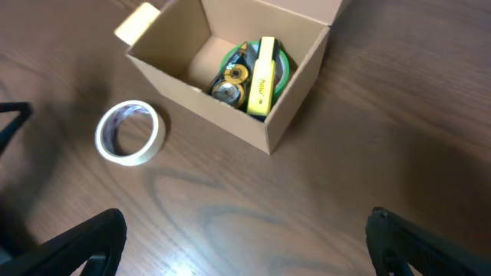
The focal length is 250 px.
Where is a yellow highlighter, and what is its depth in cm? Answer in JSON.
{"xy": [263, 75], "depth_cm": 28.9}
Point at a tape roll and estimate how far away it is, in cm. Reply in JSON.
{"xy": [130, 107], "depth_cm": 35.7}
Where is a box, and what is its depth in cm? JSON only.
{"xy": [198, 27], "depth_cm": 36.9}
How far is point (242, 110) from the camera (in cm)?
29.8
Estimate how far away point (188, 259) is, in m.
0.294
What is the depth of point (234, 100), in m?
0.289
